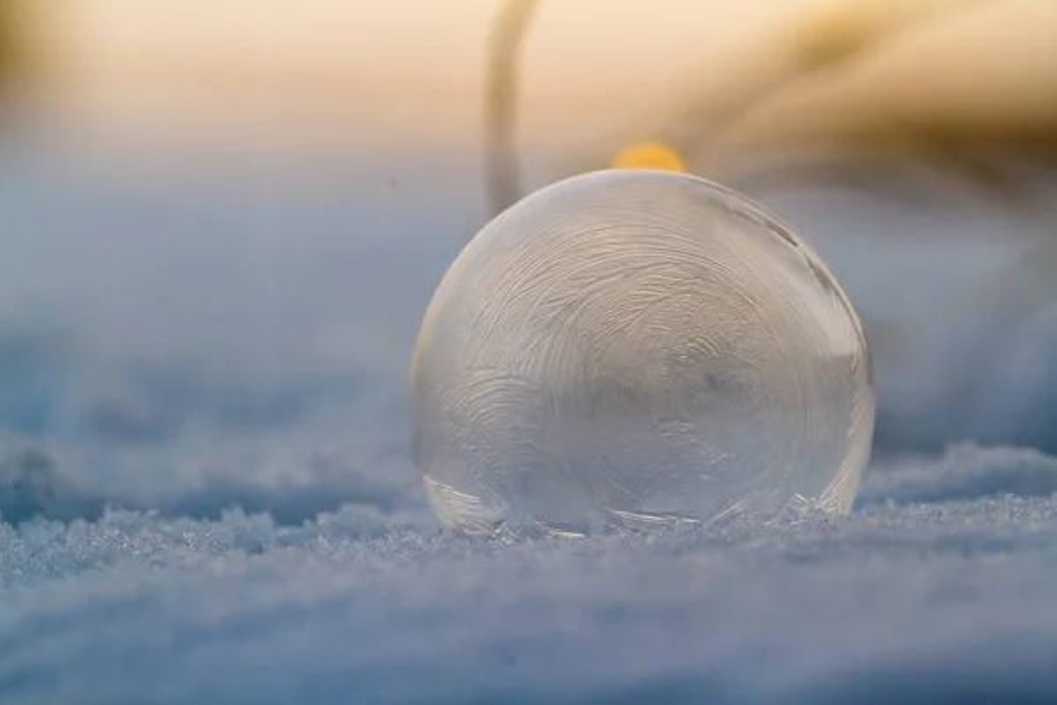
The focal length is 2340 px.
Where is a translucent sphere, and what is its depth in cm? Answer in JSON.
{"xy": [636, 363], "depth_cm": 22.2}
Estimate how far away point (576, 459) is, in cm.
22.2
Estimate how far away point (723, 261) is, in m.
0.23
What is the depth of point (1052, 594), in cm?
20.2
